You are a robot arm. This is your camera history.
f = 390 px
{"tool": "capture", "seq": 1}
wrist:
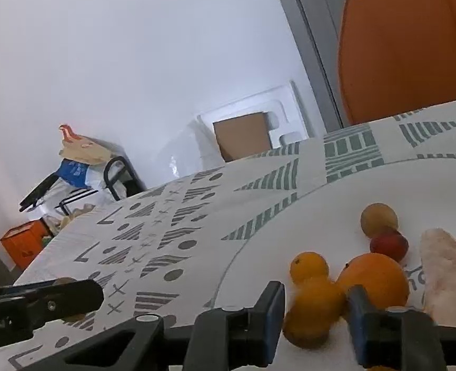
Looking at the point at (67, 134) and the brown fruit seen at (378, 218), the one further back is the point at (67, 134).
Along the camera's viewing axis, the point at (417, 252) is twenty-three centimetres out.
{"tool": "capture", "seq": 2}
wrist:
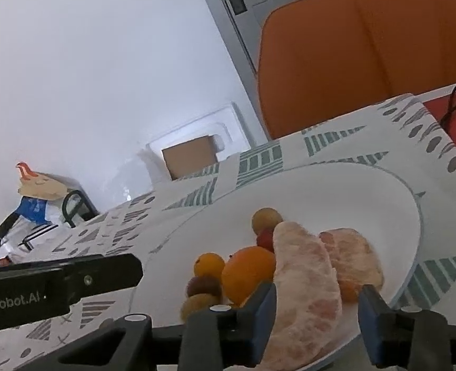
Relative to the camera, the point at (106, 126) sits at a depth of one hundred eighty-seven centimetres.
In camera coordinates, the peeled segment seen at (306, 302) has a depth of nineteen centimetres.
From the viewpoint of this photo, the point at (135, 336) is eight centimetres away.
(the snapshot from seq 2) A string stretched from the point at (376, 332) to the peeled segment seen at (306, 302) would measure eleven centimetres.
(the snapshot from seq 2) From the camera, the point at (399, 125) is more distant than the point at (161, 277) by eight centimetres.
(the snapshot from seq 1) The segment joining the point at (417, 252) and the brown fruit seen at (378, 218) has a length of four centimetres.
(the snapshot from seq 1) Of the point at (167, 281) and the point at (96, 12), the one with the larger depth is the point at (96, 12).
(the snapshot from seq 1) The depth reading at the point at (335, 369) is eighteen centimetres.
